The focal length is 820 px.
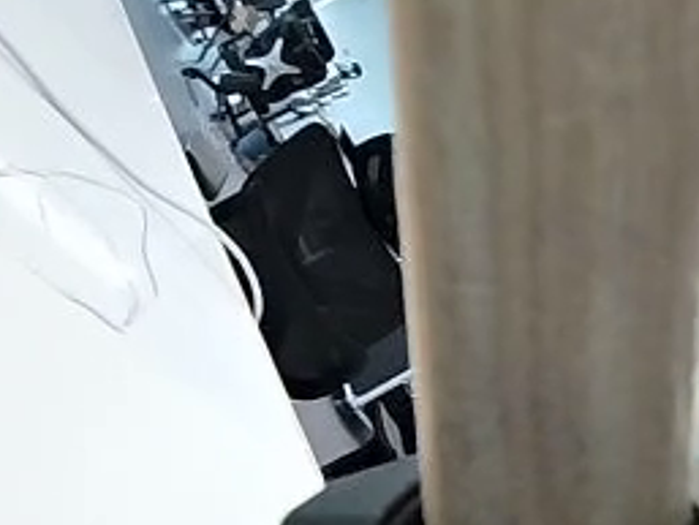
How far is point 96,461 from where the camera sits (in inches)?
18.70

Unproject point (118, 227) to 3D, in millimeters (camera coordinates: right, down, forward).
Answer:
(-182, -23, 751)

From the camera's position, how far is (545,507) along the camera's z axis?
6.5cm

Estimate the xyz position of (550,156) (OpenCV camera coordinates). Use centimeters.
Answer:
(1.4, -0.8, 5.8)

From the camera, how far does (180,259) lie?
862 mm

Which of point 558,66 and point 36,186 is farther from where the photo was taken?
point 36,186

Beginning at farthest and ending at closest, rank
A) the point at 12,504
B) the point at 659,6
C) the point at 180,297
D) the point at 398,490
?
1. the point at 180,297
2. the point at 12,504
3. the point at 398,490
4. the point at 659,6

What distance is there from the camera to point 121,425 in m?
0.525

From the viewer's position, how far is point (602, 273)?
0.060 metres

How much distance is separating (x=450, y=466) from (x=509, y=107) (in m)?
0.029

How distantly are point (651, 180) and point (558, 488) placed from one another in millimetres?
26

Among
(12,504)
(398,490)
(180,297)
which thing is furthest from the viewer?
(180,297)

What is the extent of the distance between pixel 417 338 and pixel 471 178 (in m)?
0.014

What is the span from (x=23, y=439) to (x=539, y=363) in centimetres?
41.0

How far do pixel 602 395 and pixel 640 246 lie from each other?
1.2 cm

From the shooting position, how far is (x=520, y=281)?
0.062 metres

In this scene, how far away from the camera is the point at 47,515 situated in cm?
40.2

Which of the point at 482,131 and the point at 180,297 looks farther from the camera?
the point at 180,297

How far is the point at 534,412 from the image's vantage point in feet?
0.209

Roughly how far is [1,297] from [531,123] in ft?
1.593

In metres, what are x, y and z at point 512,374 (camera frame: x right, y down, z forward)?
(0.013, 0.008, 0.063)

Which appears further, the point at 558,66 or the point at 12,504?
the point at 12,504

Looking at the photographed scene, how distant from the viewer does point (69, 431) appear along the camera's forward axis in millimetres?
469
